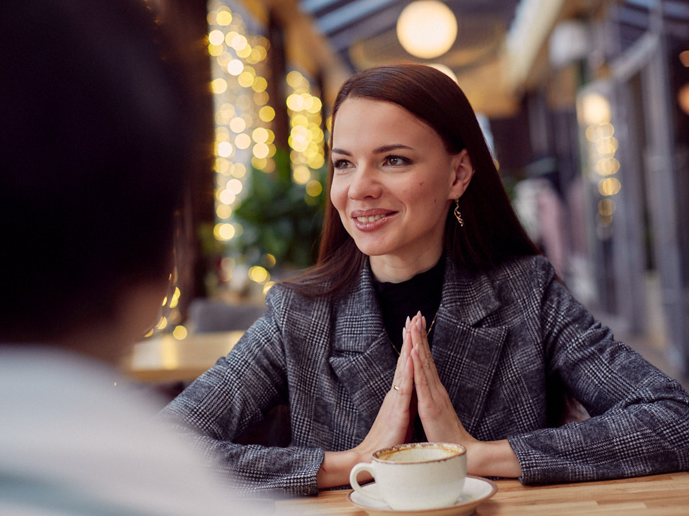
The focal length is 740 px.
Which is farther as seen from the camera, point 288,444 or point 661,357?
point 661,357

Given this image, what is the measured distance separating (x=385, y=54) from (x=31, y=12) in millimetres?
9702

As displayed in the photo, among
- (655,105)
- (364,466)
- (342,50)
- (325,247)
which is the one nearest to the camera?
(364,466)

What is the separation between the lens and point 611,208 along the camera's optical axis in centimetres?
797

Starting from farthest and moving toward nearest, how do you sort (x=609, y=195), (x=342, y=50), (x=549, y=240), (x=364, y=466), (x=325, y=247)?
(x=342, y=50)
(x=549, y=240)
(x=609, y=195)
(x=325, y=247)
(x=364, y=466)

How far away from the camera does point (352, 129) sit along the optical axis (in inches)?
59.3

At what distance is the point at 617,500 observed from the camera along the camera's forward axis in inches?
41.3

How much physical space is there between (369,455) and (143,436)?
878 millimetres

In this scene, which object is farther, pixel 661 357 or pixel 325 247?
pixel 661 357

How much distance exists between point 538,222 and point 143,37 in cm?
961

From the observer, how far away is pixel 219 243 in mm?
5136

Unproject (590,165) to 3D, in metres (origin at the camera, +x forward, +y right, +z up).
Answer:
(8.85, 2.95, 1.11)

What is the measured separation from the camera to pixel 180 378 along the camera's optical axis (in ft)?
8.69

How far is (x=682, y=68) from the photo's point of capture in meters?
5.44

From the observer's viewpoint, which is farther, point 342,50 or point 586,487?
point 342,50

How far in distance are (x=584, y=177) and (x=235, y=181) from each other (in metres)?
5.02

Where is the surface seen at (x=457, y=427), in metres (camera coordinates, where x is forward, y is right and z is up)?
(1.27, 0.19, -0.29)

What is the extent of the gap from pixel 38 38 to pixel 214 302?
10.6 feet

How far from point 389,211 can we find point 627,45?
6441 mm

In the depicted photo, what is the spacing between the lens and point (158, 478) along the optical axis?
1.36 ft

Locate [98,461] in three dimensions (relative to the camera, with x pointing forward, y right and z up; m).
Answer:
(0.39, -0.13, -0.11)

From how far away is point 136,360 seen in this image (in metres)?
2.79

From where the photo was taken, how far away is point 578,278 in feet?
33.7
